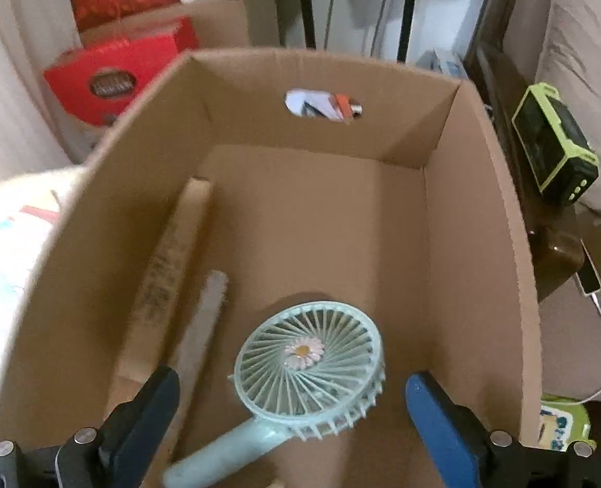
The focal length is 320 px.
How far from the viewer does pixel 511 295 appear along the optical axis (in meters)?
0.12

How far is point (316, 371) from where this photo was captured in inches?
6.04

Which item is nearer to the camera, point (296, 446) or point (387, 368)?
point (296, 446)

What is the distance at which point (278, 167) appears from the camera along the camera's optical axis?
297mm

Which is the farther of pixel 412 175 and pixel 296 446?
pixel 412 175

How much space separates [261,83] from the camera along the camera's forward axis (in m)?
0.25

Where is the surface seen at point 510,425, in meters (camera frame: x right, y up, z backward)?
(0.084, -0.068, -0.091)

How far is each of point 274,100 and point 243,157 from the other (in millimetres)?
67

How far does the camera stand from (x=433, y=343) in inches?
7.75

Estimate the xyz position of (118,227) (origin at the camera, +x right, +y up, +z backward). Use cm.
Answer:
(-11.8, 1.4, -18.6)

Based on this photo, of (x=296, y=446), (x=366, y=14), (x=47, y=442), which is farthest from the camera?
(x=366, y=14)

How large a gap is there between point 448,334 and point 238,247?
167 mm

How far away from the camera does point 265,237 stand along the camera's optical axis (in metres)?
0.26

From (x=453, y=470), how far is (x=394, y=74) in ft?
0.83

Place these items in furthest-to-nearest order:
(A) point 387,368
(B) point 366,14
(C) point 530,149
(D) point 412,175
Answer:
(B) point 366,14 → (C) point 530,149 → (D) point 412,175 → (A) point 387,368

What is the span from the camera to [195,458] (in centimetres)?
15.2

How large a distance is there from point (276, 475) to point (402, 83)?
11.73 inches

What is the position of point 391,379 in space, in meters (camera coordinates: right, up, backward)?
(0.062, -0.089, -0.195)

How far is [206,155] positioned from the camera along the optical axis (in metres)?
0.30

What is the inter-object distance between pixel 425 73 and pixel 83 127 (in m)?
0.70

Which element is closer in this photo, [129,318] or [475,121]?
[475,121]

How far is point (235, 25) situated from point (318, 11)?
0.34 m

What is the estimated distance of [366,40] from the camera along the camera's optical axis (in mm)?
783
